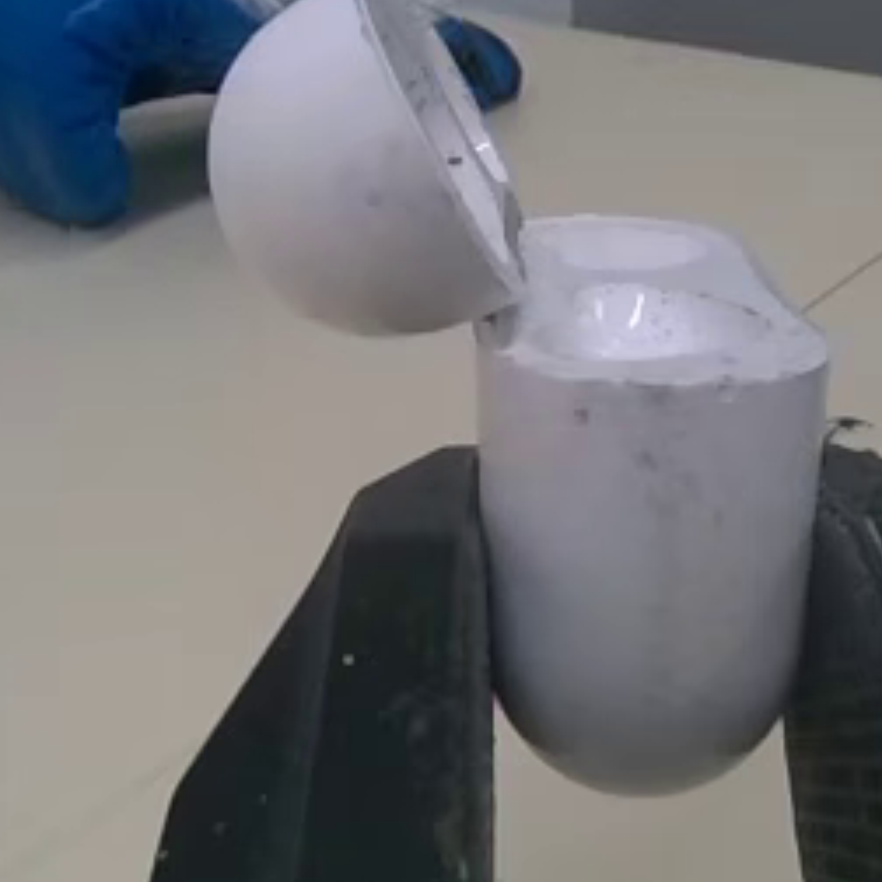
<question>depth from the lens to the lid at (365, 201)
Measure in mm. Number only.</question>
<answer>71</answer>
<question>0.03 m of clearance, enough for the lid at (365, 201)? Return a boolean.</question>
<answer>True</answer>
